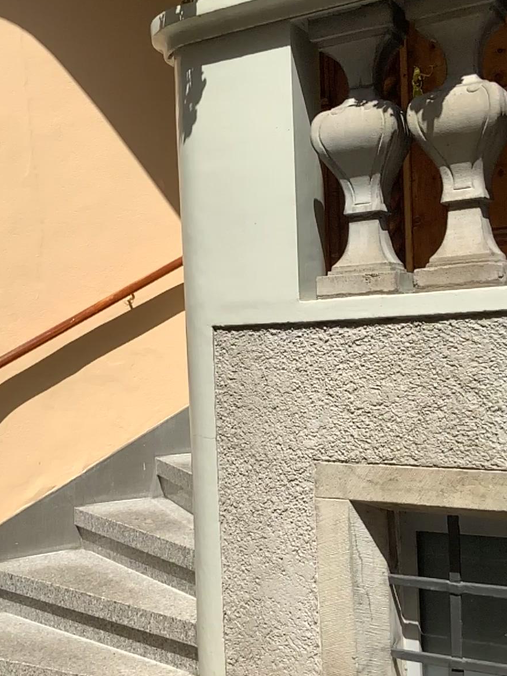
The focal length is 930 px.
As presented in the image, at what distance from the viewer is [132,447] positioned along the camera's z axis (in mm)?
4119

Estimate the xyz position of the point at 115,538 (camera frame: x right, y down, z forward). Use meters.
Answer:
(-0.52, 0.76, 3.46)

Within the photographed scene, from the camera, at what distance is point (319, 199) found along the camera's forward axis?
2.62 metres

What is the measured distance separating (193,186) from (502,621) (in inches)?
59.4

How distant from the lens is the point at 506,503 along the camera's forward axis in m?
2.34

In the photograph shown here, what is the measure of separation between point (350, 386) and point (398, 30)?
3.12ft

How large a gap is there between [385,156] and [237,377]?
2.43ft

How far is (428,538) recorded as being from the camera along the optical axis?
265 cm

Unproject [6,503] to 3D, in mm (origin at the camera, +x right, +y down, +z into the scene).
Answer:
(-1033, 695, 3822)

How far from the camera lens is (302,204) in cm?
263

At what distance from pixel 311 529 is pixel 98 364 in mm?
1766

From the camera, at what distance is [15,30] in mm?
3895

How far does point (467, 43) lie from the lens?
7.93ft

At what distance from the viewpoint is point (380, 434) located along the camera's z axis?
2.48 meters

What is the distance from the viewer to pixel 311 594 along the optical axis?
101 inches

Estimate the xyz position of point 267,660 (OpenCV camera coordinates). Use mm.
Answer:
(41, 925, 2639)
